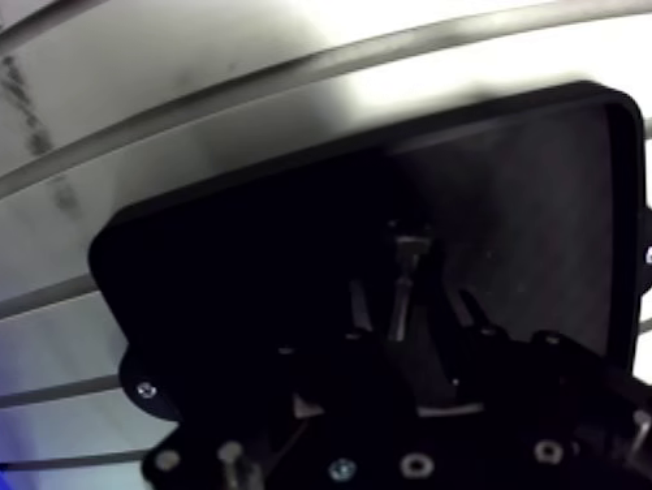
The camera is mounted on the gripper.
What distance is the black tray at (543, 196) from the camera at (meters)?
0.17m.
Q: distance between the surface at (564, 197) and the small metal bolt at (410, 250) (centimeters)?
6cm.
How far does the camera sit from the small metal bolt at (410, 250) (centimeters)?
16cm.
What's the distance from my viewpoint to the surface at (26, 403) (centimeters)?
22cm.
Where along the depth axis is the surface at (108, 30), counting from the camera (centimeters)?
14cm.
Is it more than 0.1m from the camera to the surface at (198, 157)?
Yep.
